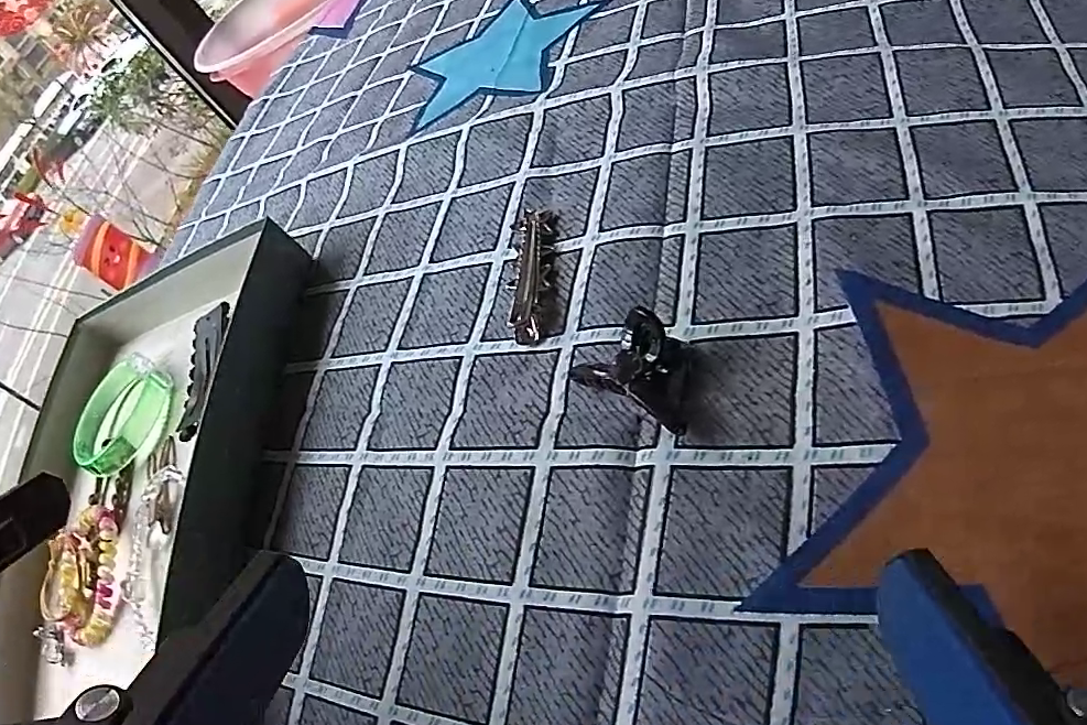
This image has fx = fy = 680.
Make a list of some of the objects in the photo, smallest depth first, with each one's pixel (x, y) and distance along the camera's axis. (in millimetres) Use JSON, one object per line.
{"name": "black hair clip", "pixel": [651, 367], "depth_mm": 193}
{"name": "black hair clip", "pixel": [209, 331], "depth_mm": 310}
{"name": "green bracelet", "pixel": [124, 418], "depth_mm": 326}

